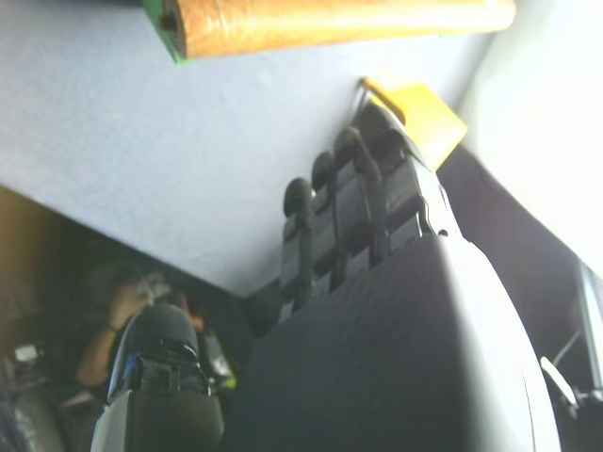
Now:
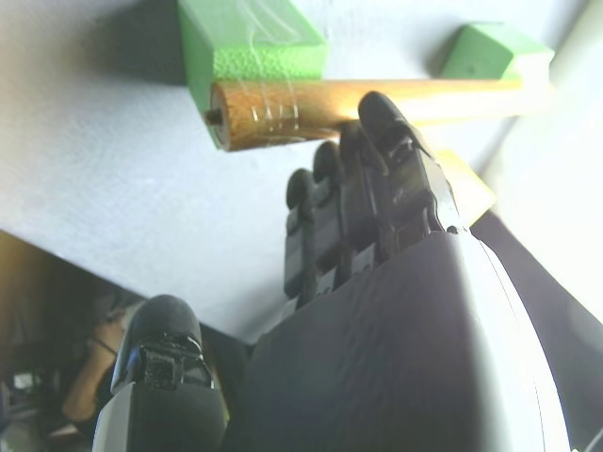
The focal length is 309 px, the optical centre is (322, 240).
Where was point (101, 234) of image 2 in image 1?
[76, 177]
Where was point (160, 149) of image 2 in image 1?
[124, 79]
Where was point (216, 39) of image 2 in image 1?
out of view
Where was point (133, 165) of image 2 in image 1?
[98, 98]
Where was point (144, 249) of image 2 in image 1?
[123, 193]
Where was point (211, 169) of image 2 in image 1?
[179, 102]
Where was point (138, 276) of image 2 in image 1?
[121, 223]
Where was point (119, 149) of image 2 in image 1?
[81, 79]
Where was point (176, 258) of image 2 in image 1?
[157, 203]
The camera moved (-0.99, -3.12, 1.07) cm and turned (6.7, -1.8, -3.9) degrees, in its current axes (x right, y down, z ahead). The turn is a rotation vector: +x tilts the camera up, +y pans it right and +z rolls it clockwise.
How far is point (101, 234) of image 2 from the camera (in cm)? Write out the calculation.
In image 1: (76, 177)
Lens distortion: small
Without the rotation = (76, 177) rotated by (-6.7, 1.8, 3.9) degrees = (99, 199)
Disparity in y = 199 - 234 = -35 px
Pixels from centre = 199 - 240 = -41 px
Depth = (focal length * move down - pixels from centre * move ahead) / disparity = (309 * (-3.12) - (-41) * 1.07) / (-35) = (-964.08 - (-43.87)) / (-35) = -920.21 / (-35) = 26.3 cm
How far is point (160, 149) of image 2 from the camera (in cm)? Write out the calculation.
In image 1: (124, 79)
Lens distortion: small
Without the rotation = (124, 79) rotated by (-6.7, 1.8, 3.9) degrees = (157, 113)
Disparity in y = 113 - 149 = -36 px
Pixels from centre = 113 - 240 = -127 px
Depth = (focal length * move down - pixels from centre * move ahead) / disparity = (309 * (-3.12) - (-127) * 1.07) / (-36) = (-964.08 - (-135.89)) / (-36) = -828.19 / (-36) = 23.0 cm
